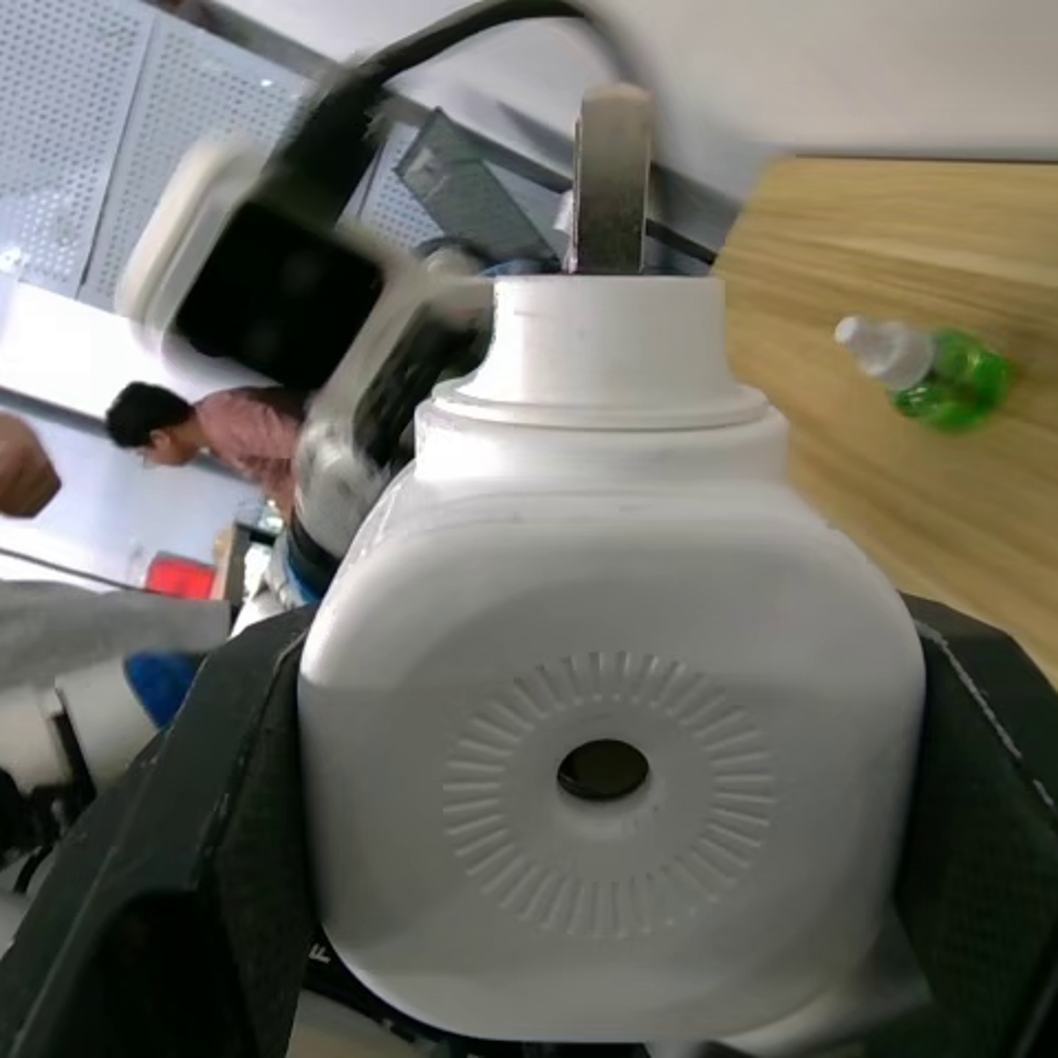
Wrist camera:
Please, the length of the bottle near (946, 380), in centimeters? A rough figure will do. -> 7 cm
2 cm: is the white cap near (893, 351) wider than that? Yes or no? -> yes
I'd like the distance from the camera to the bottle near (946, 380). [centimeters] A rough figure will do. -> 37 cm
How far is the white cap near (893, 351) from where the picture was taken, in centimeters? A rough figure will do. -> 36 cm
